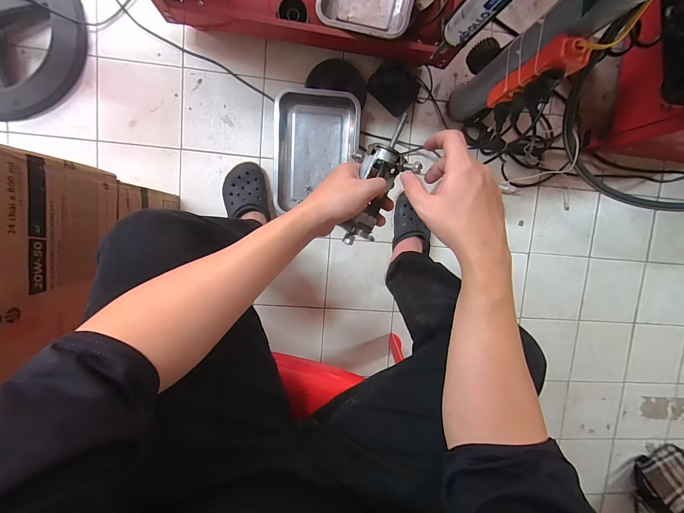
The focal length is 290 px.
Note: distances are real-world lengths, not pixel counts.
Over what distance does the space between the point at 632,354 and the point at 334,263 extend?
3.446 ft

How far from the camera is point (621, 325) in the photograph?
96.9 centimetres

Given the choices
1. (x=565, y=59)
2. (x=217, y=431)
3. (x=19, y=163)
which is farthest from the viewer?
(x=565, y=59)

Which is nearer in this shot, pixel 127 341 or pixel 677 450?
pixel 127 341

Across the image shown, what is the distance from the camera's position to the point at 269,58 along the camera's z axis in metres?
0.774

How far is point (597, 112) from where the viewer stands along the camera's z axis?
2.895ft

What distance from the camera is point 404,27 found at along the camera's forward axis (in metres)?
0.675

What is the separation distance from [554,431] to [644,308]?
0.504 metres

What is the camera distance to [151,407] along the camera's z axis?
24.1cm

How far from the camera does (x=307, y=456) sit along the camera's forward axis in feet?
1.155

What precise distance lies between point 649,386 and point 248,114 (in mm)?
1555

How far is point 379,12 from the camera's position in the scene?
71.1cm

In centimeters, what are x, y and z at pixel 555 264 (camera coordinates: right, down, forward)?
(65.9, 2.5, 90.7)

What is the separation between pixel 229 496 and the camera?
0.918 ft

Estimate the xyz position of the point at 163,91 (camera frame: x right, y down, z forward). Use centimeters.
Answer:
(-45.5, -42.2, 75.2)

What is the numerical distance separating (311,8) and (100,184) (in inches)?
23.60

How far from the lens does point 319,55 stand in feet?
2.547

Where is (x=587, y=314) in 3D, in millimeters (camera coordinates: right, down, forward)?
(788, 187, 945)

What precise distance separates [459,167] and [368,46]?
584mm

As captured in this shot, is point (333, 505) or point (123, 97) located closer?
point (333, 505)

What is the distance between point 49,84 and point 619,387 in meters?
1.880

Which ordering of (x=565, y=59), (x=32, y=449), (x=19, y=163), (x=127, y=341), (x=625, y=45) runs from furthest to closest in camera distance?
1. (x=625, y=45)
2. (x=565, y=59)
3. (x=19, y=163)
4. (x=127, y=341)
5. (x=32, y=449)

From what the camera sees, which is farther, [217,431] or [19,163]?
[19,163]
